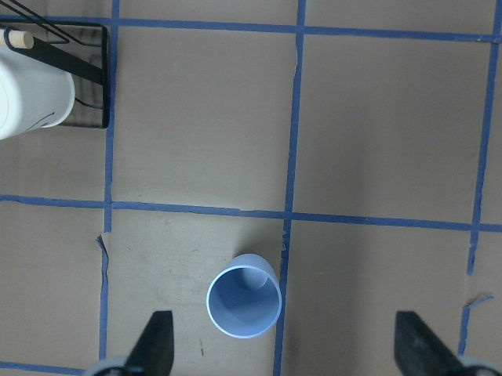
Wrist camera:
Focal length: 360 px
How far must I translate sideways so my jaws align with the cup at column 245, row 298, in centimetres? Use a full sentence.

The left-right offset of the cup at column 245, row 298 with respect to the end effector is 2.5 centimetres left.

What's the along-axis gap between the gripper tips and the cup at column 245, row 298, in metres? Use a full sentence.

The cup at column 245, row 298 lies ahead of the gripper tips, along the gripper axis, by 0.297 metres.

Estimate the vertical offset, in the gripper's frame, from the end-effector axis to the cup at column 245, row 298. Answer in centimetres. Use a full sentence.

The TCP, moving up or down in the gripper's frame to center on the cup at column 245, row 298, needs to go 11.7 centimetres down.

